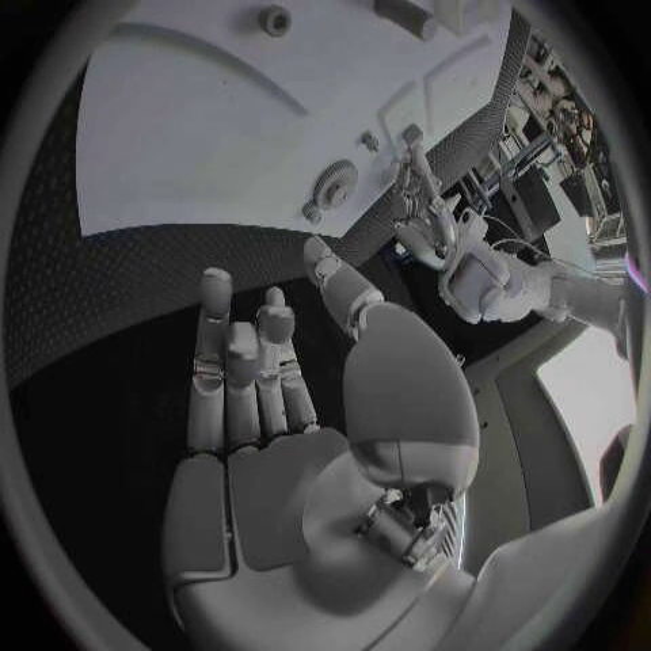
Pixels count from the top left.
**Question:** Which is farther from the spot the photo was taken from, point <231, 212> or the gear seen at <332, 181>?
**Answer:** the gear seen at <332, 181>

**Question:** I'd like the distance from the camera to point <190, 145>.
**Answer:** 7.7 cm

**Question:** Length of the straight line joining point <285, 137> and point <248, 266>?
**Answer:** 16.0 cm

**Question:** Depth of point <189, 195> from the viewer?
**Answer:** 10.5 cm

**Question:** Range to point <248, 266>?
**Answer:** 24.6 cm

**Question:** I'd like the distance from the camera to point <221, 183>.
**Answer:** 11.7 cm

